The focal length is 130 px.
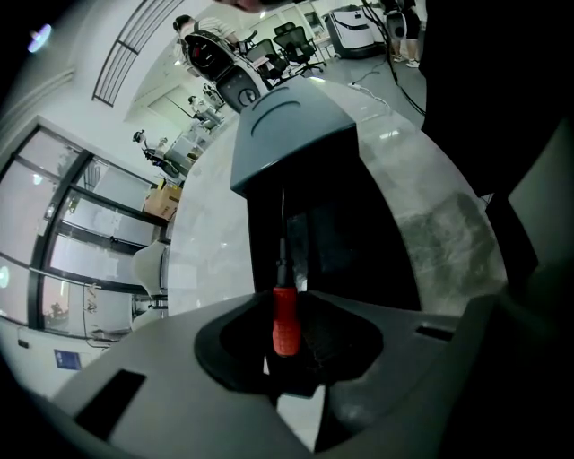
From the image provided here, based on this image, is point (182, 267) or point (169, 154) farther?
point (169, 154)

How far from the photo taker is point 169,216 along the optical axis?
2.485 meters

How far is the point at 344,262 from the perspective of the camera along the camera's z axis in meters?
0.144

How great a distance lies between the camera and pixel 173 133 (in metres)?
2.852

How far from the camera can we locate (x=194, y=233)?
31.1 cm

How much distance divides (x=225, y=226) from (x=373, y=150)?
0.280m

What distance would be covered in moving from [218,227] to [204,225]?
0.197ft

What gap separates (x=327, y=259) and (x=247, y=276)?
0.397 ft

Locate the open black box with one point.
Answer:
(359, 241)

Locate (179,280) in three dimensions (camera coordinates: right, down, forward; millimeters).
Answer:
(-281, 137, 292)

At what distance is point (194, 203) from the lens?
14.43 inches

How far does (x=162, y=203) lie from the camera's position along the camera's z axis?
83.95 inches

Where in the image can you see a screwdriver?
(283, 318)

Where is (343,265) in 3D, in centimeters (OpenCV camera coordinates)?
(6.4, 4.2, 14.4)

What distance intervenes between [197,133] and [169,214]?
7.483 feet

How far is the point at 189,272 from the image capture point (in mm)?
276

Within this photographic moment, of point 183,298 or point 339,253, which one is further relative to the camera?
point 183,298

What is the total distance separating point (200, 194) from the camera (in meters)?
0.359

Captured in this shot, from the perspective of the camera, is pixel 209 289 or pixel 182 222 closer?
pixel 209 289
